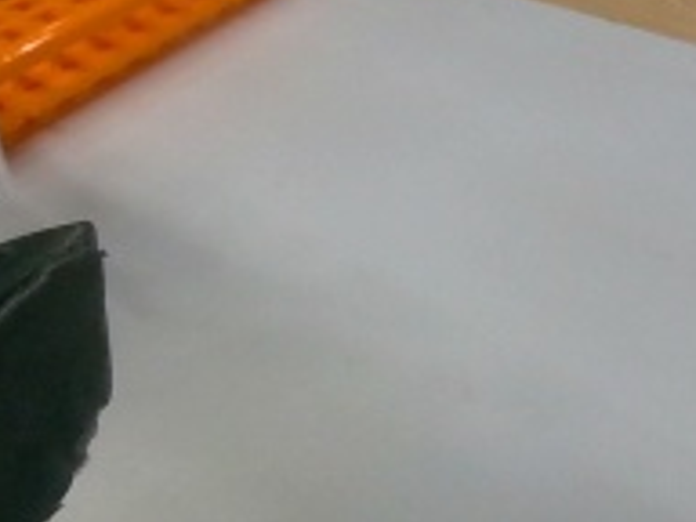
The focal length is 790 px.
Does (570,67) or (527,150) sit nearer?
(527,150)

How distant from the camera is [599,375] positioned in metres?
0.262

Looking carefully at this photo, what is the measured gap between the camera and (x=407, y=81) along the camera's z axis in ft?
1.313

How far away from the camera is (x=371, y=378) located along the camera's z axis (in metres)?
0.274

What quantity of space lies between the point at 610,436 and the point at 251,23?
32.3 centimetres

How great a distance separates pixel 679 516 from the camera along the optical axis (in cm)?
22.5

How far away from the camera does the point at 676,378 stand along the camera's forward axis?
0.843ft

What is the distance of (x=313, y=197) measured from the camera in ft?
1.134

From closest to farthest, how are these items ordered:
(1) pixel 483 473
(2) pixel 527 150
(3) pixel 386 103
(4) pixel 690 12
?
(1) pixel 483 473, (2) pixel 527 150, (3) pixel 386 103, (4) pixel 690 12

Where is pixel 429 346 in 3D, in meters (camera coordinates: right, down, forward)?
(0.030, 0.030, 0.281)

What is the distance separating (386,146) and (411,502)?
0.176 m

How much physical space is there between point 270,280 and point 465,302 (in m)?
0.077

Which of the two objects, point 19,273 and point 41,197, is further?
point 41,197

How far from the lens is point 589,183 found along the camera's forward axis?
329 mm

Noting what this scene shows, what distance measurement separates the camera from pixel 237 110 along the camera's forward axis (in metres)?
0.399

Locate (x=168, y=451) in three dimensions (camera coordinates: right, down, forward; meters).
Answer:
(-0.057, 0.061, 0.265)

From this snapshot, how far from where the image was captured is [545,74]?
0.389 meters

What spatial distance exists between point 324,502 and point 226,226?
13.6cm

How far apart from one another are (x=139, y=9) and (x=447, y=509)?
12.12 inches

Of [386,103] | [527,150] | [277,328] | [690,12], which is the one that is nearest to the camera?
[277,328]

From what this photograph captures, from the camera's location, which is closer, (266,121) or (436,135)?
(436,135)

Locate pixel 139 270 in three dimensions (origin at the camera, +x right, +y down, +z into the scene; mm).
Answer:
(-83, 3, 327)

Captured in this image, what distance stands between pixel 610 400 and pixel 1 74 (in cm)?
30.4
